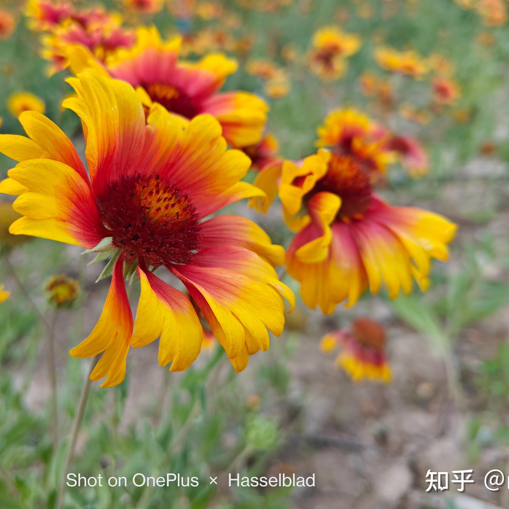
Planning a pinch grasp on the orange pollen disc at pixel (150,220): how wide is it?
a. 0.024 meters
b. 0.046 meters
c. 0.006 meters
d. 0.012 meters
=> a. 0.024 meters
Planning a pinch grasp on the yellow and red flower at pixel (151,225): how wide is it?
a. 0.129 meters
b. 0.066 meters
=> b. 0.066 meters
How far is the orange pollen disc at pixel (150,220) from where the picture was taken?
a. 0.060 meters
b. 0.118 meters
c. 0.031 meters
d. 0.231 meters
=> b. 0.118 meters
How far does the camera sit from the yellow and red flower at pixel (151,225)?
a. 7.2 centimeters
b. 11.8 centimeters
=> b. 11.8 centimeters
